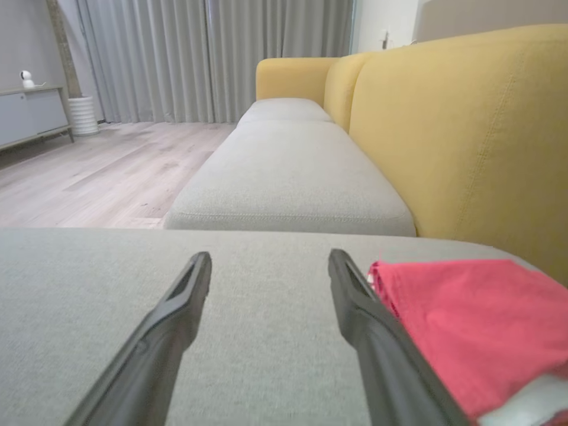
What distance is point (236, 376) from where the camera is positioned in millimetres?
223

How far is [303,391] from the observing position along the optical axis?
8.51 inches

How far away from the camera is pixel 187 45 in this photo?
3358mm

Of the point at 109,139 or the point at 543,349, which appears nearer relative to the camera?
the point at 543,349

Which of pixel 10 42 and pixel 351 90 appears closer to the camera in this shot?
pixel 351 90

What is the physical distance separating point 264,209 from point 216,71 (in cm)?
339.2

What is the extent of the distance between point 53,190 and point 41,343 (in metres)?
1.783

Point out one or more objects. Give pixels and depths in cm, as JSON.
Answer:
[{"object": "garment", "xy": [484, 322], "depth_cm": 22.7}]

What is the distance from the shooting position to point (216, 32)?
331.1cm

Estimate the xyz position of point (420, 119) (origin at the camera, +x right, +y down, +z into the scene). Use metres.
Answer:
(0.315, -0.215, 0.709)

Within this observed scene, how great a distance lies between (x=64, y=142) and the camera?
2.689 m

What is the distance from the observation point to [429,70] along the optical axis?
70.1cm

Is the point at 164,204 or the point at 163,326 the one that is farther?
the point at 164,204

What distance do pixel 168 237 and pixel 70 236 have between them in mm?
158

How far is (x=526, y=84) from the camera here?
45.9 centimetres

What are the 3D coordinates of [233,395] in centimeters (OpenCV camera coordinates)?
(-3.9, 14.0, 21.0)

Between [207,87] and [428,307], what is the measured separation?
3.805m

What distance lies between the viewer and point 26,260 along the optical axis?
14.23 inches
